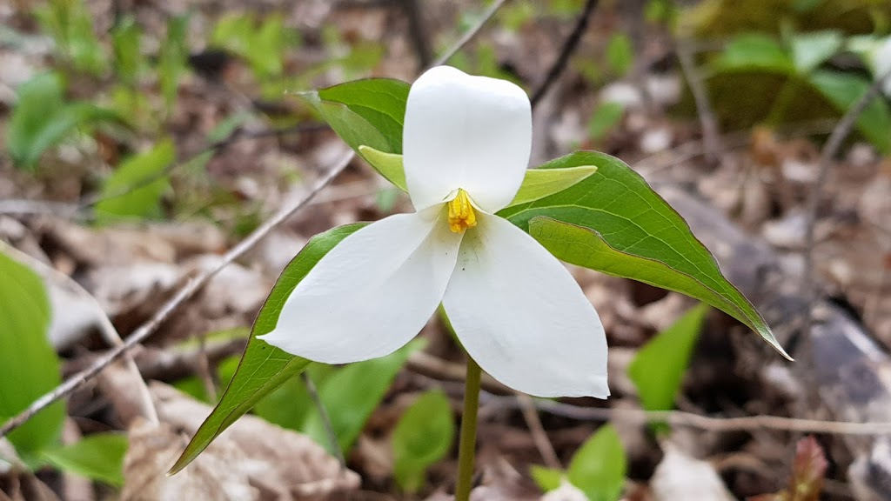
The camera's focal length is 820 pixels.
**Which has more distance from the camera: the white trillium flower or the curled dry leaf at <226, 458>?**
the curled dry leaf

**How far is the white petal at <369, 291> from me, looking through this camera?**
7.7 in

**How far away from the viewer does the point at <774, 303> sit?**
17.5 in

**Tell me how far into the scene the point at <242, 399> sits, measured from the camera.**
8.0 in

**what is distance of the point at <594, 208> to the camera**
8.5 in

